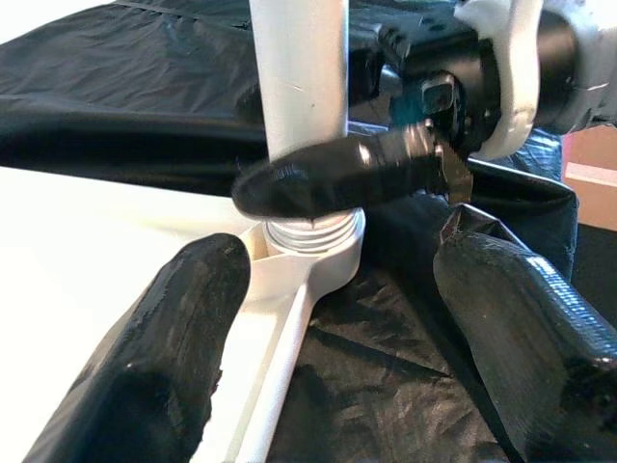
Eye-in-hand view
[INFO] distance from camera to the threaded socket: 20 cm
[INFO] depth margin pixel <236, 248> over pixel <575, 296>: 3 cm
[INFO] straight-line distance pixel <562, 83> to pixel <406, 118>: 6 cm
